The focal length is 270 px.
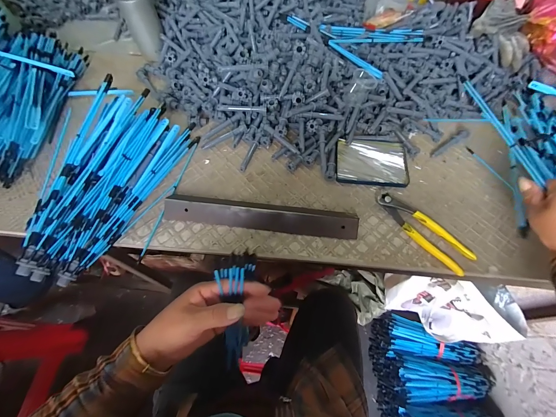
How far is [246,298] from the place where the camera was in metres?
0.313

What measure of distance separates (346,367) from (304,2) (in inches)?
30.33

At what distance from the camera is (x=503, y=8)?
1.964 feet

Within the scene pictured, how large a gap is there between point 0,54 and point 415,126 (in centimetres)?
80.0

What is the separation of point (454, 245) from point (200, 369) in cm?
48.6

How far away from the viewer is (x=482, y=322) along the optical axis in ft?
2.181

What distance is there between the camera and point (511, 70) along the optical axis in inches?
23.05

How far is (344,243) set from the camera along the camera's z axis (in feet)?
1.424

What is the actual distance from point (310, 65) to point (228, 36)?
194mm

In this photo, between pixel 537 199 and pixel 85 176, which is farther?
pixel 85 176

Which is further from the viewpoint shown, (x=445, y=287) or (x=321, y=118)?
(x=445, y=287)

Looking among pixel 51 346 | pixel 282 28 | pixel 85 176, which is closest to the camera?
pixel 85 176

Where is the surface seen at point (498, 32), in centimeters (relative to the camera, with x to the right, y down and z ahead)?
(47.2, -37.8, 57.6)

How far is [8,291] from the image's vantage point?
786 mm

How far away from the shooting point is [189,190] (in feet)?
1.582

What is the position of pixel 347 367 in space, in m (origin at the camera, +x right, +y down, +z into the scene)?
(0.135, 0.309, 0.522)

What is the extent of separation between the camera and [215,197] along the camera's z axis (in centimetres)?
47.4

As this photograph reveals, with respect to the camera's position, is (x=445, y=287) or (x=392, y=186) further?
(x=445, y=287)

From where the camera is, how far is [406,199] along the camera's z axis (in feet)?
1.538

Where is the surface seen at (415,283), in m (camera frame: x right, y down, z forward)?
(0.404, 0.220, 0.790)

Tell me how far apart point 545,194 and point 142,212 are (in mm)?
587

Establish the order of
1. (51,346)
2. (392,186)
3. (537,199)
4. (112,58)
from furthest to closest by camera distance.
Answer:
(51,346) → (112,58) → (392,186) → (537,199)

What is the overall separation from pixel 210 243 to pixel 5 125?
1.381ft
